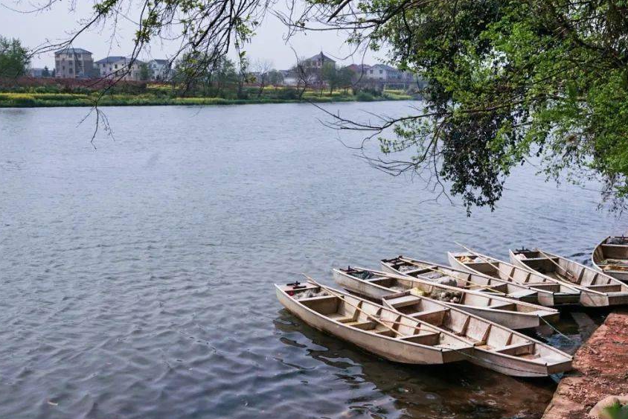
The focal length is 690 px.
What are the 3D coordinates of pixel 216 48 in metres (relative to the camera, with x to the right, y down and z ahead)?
(-0.94, -1.57, 6.70)

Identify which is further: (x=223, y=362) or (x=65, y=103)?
(x=65, y=103)

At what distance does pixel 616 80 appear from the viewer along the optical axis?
365 inches

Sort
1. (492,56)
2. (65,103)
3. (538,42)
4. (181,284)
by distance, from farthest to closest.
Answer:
(65,103) → (181,284) → (492,56) → (538,42)

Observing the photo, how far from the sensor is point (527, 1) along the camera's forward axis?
1104 centimetres

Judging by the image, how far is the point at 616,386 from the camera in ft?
33.6

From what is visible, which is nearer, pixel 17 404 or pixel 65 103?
pixel 17 404

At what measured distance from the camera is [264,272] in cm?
1991

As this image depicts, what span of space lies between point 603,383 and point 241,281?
10.7 m

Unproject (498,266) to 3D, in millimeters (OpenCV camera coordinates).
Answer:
(5105, 1583, 18863)

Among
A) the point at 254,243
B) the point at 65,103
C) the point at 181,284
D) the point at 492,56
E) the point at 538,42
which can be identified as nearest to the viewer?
the point at 538,42

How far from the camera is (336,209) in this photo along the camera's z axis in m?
29.1

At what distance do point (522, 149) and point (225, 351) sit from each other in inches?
283

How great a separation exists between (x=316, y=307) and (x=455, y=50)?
21.0ft

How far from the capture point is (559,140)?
1274 cm

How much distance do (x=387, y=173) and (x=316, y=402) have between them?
27.5 m

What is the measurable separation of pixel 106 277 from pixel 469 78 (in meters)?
11.6

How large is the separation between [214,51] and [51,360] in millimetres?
9272

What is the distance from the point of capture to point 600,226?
87.1 ft

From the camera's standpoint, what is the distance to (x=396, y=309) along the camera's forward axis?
49.2 feet

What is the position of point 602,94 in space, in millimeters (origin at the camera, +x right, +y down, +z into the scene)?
(3912, -1564, 9162)

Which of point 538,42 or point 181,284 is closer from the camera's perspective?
point 538,42

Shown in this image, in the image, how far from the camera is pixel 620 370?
36.3 feet
